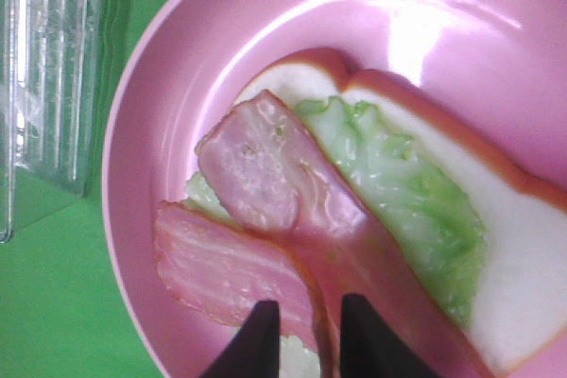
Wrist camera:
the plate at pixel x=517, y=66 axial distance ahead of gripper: 1.8 in
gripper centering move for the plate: 2.6 in right, 2.4 in up
